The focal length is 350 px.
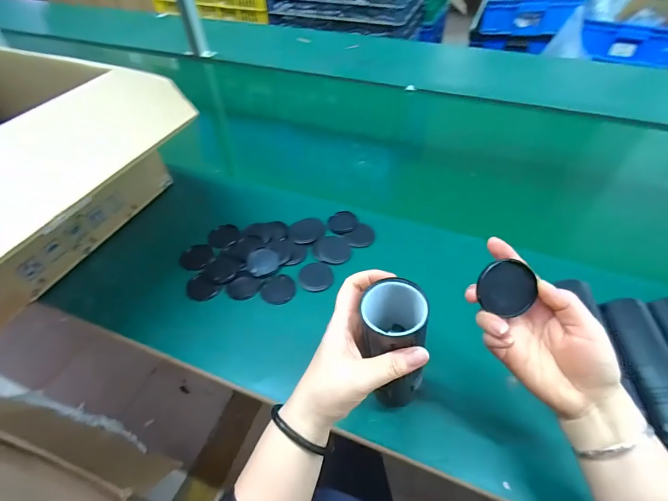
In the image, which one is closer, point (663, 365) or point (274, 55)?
point (663, 365)

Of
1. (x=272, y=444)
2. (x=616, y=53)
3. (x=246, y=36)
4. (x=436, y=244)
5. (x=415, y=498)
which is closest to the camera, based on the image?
(x=272, y=444)

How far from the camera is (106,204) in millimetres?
569

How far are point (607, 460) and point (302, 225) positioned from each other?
46.5 cm

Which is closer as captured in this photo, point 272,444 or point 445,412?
point 272,444

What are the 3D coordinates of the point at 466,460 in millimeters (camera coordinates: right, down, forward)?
(137, 218, 365)

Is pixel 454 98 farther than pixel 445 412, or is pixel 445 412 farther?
pixel 454 98

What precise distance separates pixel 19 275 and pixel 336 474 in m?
0.540

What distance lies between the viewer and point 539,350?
0.304m

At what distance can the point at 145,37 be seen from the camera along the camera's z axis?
4.580 ft

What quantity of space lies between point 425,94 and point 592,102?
71.9 centimetres

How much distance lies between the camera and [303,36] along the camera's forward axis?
126.9 centimetres

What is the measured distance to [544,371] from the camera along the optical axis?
0.970 feet

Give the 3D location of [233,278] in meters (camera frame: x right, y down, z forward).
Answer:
(-0.150, 0.042, 0.525)

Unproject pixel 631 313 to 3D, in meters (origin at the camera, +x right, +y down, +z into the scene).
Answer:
(0.351, 0.074, 0.415)

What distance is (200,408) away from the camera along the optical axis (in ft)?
3.728

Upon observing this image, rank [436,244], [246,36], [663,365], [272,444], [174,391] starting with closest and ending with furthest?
[272,444]
[663,365]
[436,244]
[174,391]
[246,36]

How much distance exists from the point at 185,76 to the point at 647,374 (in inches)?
53.56

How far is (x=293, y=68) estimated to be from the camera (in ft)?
3.718

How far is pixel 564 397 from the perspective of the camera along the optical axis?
290 millimetres

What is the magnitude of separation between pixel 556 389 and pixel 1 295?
0.652 metres

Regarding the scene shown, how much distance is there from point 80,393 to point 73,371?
0.276 feet

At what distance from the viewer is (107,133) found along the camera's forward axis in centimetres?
52.7
